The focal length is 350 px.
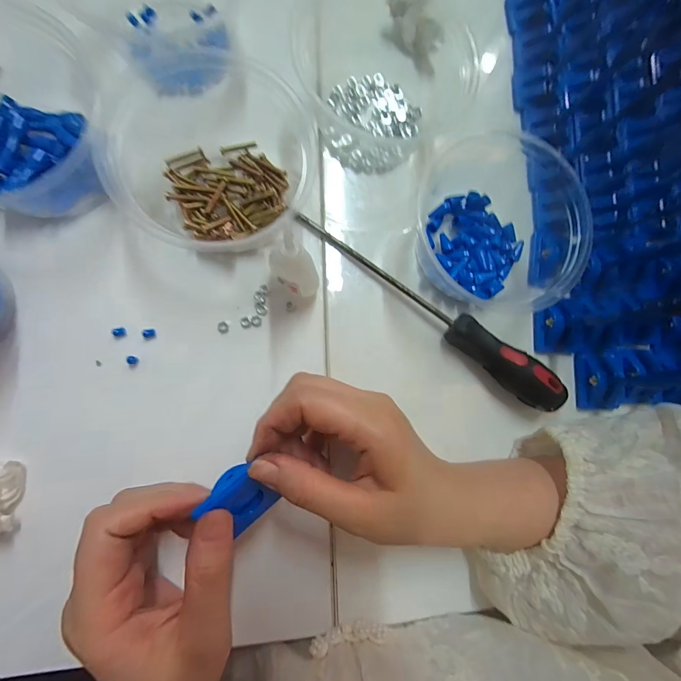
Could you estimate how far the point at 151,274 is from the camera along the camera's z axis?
248 millimetres

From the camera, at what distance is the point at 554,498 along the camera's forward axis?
0.670 ft

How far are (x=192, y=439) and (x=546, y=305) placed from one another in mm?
278

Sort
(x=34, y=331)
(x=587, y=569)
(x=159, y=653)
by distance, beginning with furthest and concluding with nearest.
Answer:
(x=34, y=331)
(x=587, y=569)
(x=159, y=653)

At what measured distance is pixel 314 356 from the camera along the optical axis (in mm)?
254

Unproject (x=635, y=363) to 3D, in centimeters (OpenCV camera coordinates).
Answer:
(23.1, 1.8, 26.7)

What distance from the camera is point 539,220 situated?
28.0cm

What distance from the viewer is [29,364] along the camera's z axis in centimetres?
23.7

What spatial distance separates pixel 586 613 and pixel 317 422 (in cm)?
18.4

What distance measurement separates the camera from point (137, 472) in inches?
9.38

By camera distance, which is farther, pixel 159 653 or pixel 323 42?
pixel 323 42

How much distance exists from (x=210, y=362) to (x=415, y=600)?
223 mm

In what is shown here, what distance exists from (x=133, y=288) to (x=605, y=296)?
1.164ft

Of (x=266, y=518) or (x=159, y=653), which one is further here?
(x=266, y=518)

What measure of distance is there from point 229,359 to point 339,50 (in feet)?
0.82

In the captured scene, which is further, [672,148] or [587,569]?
[672,148]

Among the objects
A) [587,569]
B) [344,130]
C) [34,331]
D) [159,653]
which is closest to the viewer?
[159,653]

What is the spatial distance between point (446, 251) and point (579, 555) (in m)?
0.21

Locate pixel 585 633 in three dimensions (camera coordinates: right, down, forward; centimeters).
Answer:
(13.6, 16.2, 18.6)

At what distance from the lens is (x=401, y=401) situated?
258 millimetres

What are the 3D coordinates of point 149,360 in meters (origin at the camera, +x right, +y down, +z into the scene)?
(-0.129, 0.014, 0.245)

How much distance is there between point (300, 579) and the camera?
0.24m

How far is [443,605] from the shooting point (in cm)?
24.4
